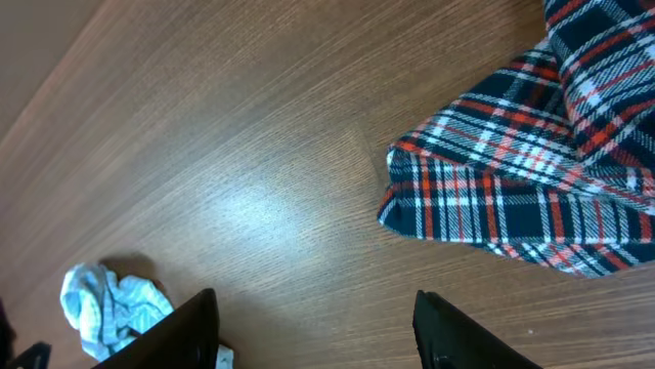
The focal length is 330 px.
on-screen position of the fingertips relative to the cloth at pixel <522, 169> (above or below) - below
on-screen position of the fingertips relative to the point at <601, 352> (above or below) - above
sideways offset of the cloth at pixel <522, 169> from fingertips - right 11.8 cm
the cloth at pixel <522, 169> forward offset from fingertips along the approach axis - 11.1 cm
